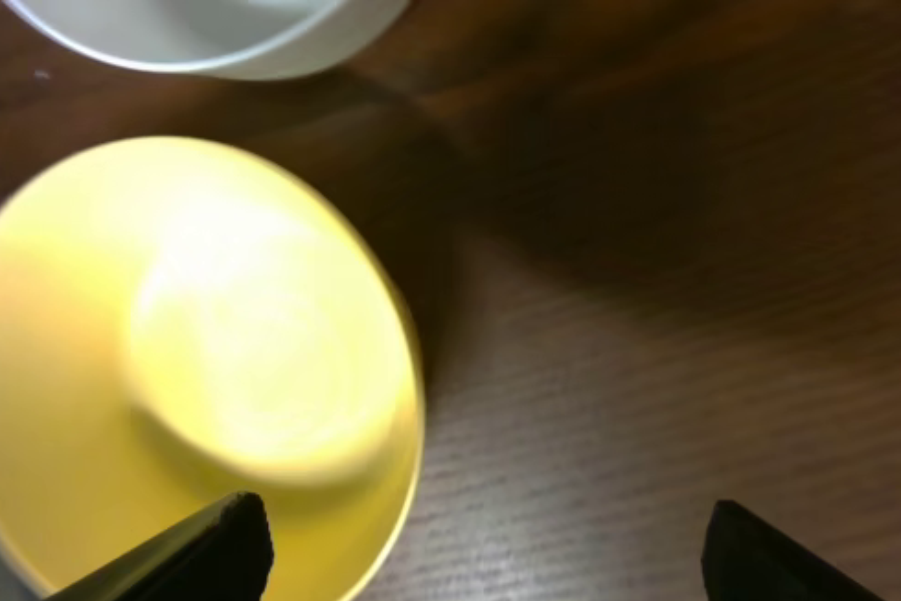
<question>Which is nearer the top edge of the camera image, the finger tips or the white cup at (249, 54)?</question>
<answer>the white cup at (249, 54)</answer>
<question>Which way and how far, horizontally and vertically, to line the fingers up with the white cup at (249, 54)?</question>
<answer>0.051 meters left, 0.072 meters up</answer>
